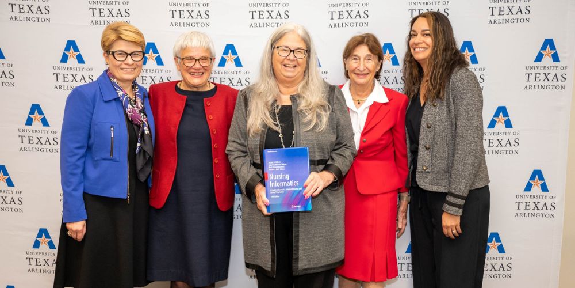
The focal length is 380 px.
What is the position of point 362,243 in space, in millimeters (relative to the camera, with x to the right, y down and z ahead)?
(438, 583, 2236)

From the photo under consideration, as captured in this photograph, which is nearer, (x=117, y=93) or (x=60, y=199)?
(x=117, y=93)

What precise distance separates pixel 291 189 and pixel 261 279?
54cm

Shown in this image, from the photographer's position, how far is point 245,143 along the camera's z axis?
1993 mm

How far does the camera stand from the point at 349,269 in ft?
7.51

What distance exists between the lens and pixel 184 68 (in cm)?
212

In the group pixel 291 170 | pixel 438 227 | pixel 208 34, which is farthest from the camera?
pixel 208 34

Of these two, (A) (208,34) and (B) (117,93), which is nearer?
(B) (117,93)

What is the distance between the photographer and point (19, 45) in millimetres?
2932

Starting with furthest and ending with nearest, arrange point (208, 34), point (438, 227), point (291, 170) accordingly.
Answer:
point (208, 34), point (438, 227), point (291, 170)

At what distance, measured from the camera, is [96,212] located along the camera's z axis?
1976 millimetres

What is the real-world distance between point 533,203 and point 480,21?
1.44 m

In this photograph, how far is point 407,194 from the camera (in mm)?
2496

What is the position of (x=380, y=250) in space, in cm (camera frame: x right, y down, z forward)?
(54, 62, 223)

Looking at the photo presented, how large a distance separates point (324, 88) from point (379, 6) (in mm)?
1189

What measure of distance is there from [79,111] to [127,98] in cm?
24

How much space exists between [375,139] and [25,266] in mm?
2973

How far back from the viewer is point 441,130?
6.87 ft

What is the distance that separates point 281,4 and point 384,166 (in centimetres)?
146

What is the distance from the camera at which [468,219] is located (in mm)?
2070

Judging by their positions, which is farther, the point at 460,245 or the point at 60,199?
the point at 60,199

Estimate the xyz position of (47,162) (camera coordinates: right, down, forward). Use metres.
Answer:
(-1.89, 0.14, 3.02)

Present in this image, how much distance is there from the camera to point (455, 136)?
2.05 m
